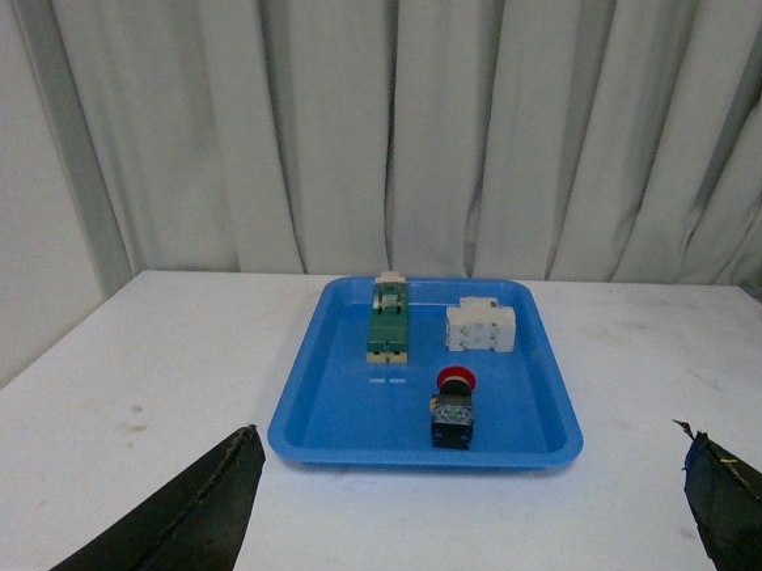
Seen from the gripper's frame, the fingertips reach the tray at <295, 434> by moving 11 cm to the left, 24 cm down and 27 cm forward.
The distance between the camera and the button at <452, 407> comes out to 46 cm.
